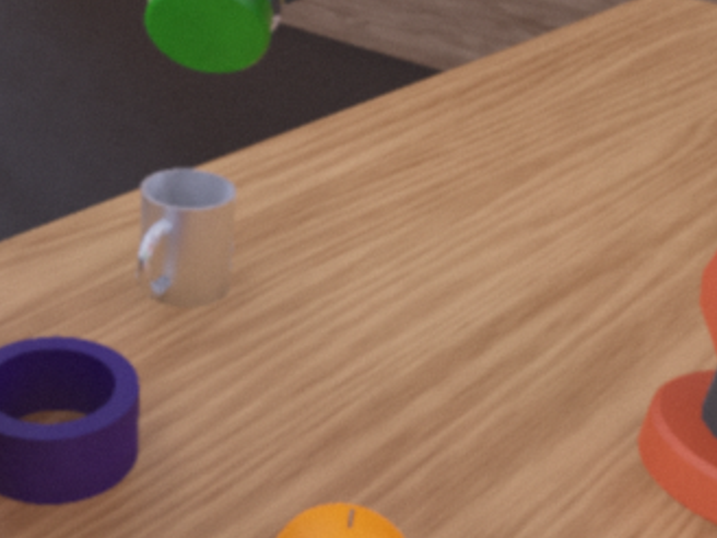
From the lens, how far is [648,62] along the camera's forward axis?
139.9 cm

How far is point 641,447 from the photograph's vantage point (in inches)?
25.78

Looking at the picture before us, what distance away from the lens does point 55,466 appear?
1.747ft

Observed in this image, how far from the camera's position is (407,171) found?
101.7 cm
